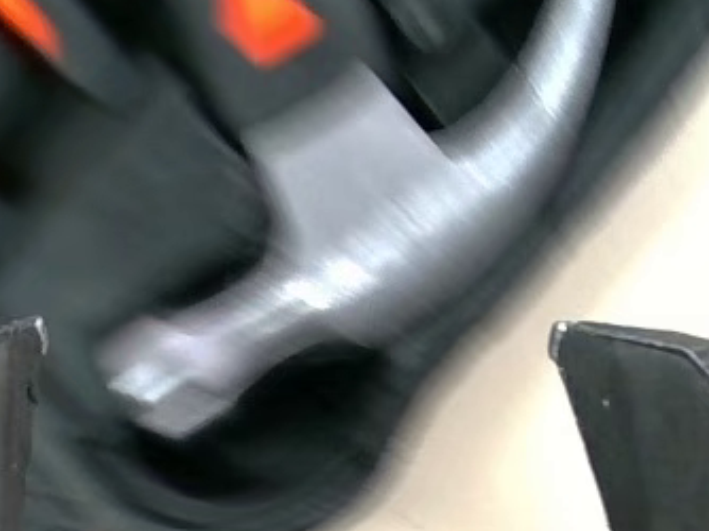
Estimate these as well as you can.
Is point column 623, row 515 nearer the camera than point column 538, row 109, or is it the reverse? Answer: point column 623, row 515
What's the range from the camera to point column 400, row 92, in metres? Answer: 0.146
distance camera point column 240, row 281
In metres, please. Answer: 0.145
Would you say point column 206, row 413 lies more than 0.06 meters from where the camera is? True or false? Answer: true
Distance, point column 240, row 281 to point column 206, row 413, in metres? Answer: 0.023
